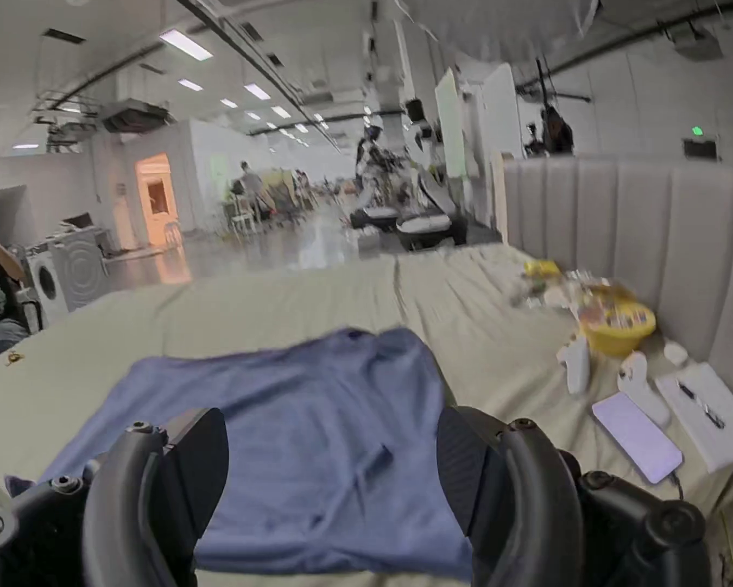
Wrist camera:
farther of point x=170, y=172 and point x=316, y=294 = point x=170, y=172
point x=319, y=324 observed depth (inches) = 29
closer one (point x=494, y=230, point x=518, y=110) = point x=518, y=110
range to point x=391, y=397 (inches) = 18
